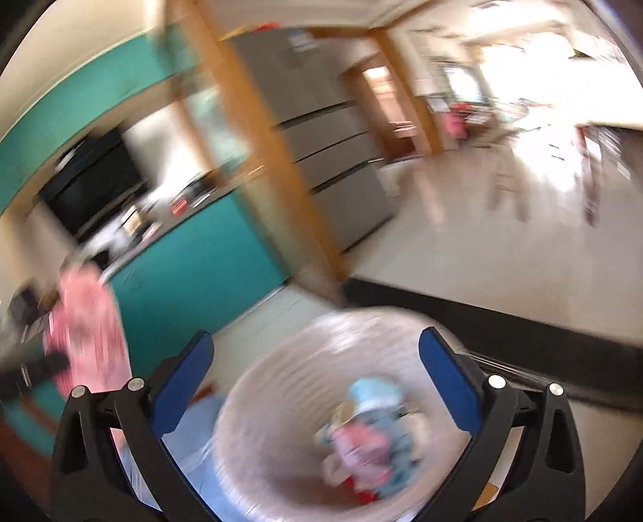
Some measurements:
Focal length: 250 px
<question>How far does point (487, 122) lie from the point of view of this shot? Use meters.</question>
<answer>about 3.00 m</answer>
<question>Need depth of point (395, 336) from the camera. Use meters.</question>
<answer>about 0.29 m</answer>
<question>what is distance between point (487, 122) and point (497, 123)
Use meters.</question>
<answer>about 0.47 m</answer>
